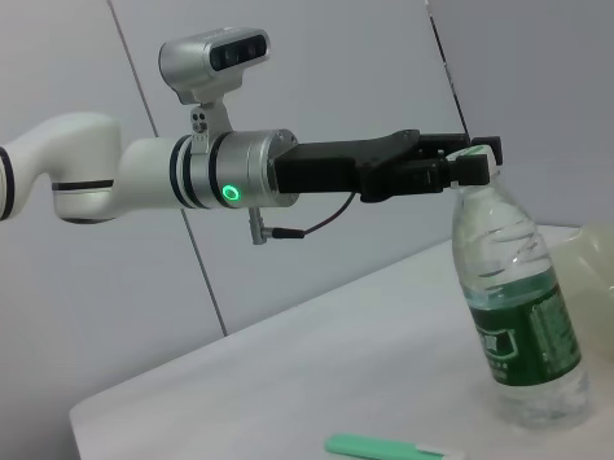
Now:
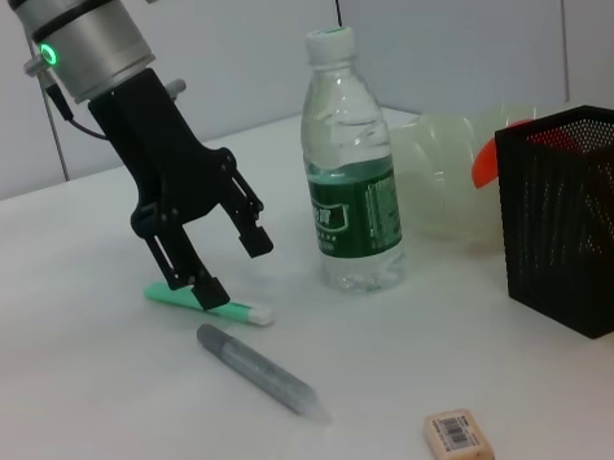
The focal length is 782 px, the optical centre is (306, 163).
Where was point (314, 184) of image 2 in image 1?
[474, 310]
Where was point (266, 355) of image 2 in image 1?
out of view
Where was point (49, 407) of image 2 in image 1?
out of view
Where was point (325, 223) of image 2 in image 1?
[494, 350]
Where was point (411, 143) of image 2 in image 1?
[575, 258]
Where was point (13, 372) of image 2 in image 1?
out of view
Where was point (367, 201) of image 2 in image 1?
[533, 324]
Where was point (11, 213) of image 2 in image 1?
[179, 373]
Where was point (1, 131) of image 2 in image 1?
[165, 293]
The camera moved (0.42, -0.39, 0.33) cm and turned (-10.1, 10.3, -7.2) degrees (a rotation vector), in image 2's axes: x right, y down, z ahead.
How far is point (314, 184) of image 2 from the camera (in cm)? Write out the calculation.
Match in image 1: (474, 310)
Lens distortion: small
Corrected for the turn = (474, 310) rotated by (10.1, -10.3, 7.2) degrees = (319, 179)
Shift in x = 319 − 314 = 5 px, too small to triangulate
Depth by eye ≈ 53.8 cm
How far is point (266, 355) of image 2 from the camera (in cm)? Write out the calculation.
Match in image 1: out of view, so can't triangulate
Depth by eye ≈ 48.9 cm
